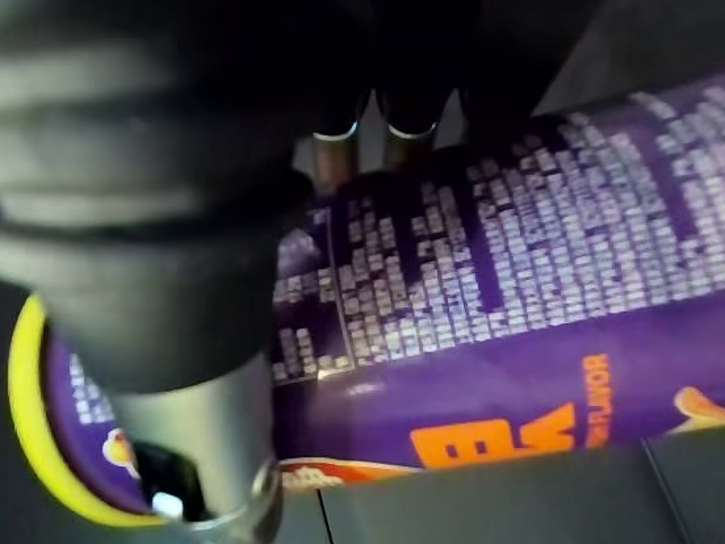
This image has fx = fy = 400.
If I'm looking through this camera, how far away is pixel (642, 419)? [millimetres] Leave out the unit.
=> 79
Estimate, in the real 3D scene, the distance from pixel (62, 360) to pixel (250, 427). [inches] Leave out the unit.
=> 2
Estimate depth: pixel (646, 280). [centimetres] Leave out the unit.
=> 7
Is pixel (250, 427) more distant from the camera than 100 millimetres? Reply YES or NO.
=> NO
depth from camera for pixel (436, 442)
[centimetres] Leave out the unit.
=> 8
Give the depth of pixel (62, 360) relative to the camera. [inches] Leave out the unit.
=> 3
